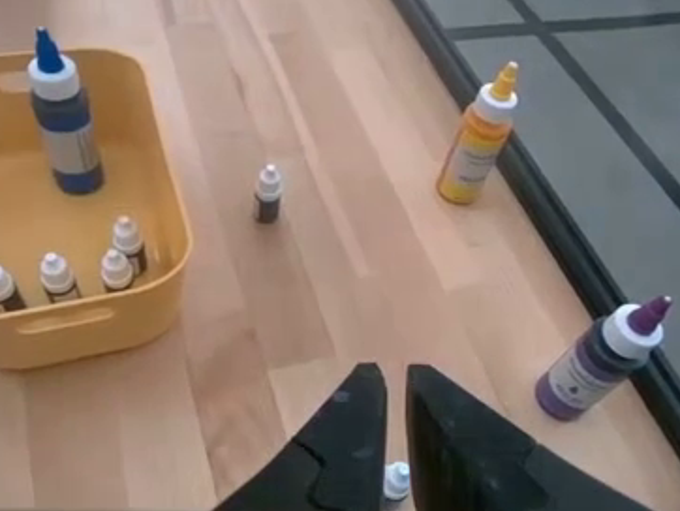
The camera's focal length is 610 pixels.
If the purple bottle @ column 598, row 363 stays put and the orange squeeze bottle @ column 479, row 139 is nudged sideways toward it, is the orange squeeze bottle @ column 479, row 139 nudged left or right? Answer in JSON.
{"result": "right"}
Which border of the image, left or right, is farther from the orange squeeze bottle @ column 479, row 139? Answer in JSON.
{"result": "left"}
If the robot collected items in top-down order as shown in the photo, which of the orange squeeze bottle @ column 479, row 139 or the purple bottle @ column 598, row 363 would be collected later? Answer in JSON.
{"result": "the purple bottle"}
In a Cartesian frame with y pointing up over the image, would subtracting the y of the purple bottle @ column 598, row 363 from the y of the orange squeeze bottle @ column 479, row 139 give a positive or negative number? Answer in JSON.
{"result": "positive"}
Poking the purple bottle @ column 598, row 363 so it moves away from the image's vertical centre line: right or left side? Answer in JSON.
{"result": "left"}
